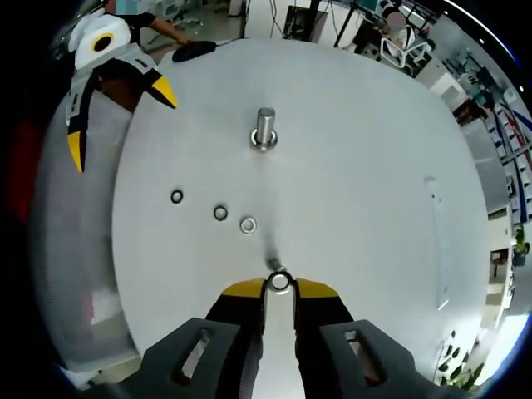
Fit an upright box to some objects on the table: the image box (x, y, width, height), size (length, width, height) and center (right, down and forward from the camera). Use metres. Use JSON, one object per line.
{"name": "metal cylinder peg", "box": [250, 107, 28, 45], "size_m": [0.035, 0.029, 0.065], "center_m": [-0.003, -0.081, 0.201]}

